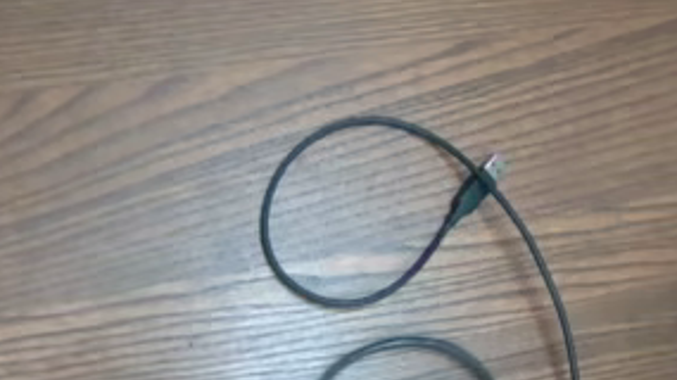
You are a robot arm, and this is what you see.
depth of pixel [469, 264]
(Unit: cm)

The camera is 45 centimetres from pixel [469, 264].

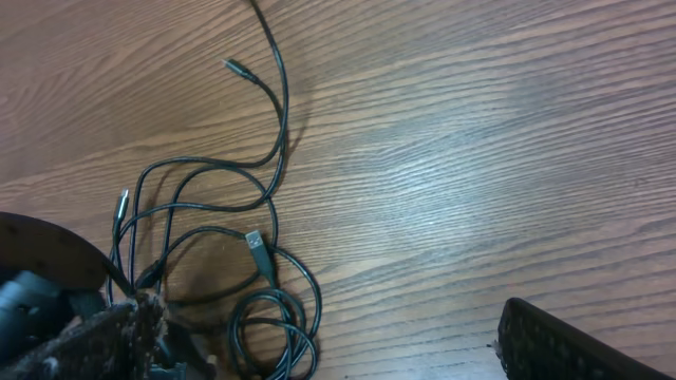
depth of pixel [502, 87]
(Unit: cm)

The camera is 27 centimetres from pixel [502, 87].

